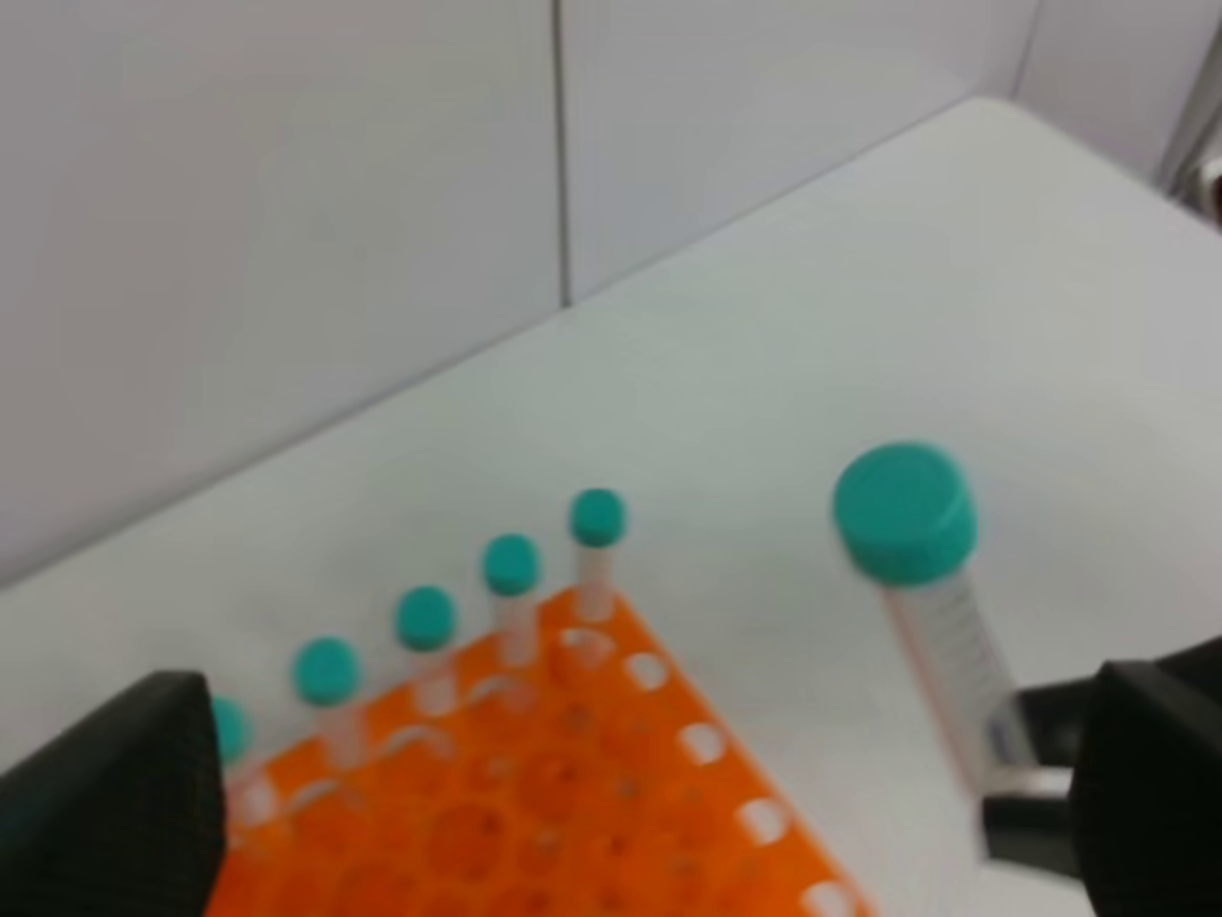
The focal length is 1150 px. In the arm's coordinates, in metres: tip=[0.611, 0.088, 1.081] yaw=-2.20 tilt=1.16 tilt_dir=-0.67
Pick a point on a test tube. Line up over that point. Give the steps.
Test tube: at (426, 610)
Spot straight below the gripper: below the picture
Error right in the picture ≈ -0.054 m
Error up in the picture ≈ 0.177 m
Picture right, in the arm's axes = (cos(yaw), sin(yaw)) = (cos(-2.20), sin(-2.20)) = (-0.589, -0.808)
Picture up, in the arm's axes = (-sin(yaw), cos(yaw)) = (0.808, -0.589)
Move = error right × picture right + error up × picture up = -0.054 × (-0.589, -0.808) + 0.177 × (0.808, -0.589) = (0.175, -0.061) m
Target = tip + move = (0.611, 0.088) + (0.175, -0.061) = (0.786, 0.027) m
Length of the move = √(0.175² + (-0.061)²) = 0.185 m
Lined up already (within 0.02 m)? 0.185 ≥ 0.02, so no
